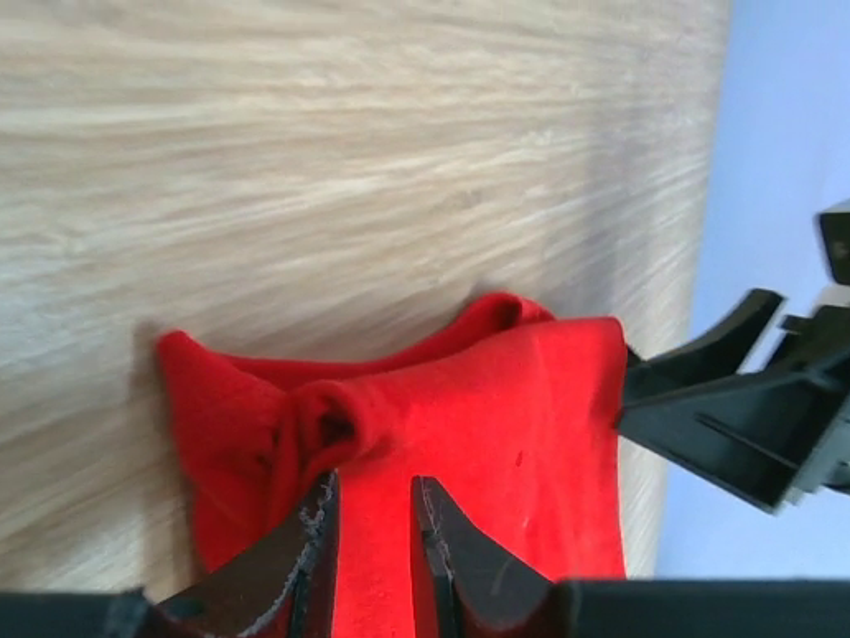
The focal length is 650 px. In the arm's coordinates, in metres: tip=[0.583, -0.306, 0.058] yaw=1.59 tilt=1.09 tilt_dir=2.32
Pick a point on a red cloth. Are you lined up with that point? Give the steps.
Red cloth: at (498, 408)
Going straight down, the gripper lands at: (361, 474)
Offset right in the image ≈ 0.069 m
Offset up in the image ≈ 0.001 m
Image right, in the arm's axes = (cos(yaw), sin(yaw)) = (cos(1.59), sin(1.59)) = (-0.019, 1.000)
Image up, in the arm's axes = (-sin(yaw), cos(yaw)) = (-1.000, -0.019)
Move = offset right × image right + offset up × image up = 0.069 × (-0.019, 1.000) + 0.001 × (-1.000, -0.019) = (-0.002, 0.069) m
Target = tip + move = (0.583, -0.306) + (-0.002, 0.069) = (0.581, -0.237) m
Distance to move = √((-0.002)² + 0.069²) = 0.069 m
Lined up (within 0.02 m)? 0.069 ≥ 0.02, so no
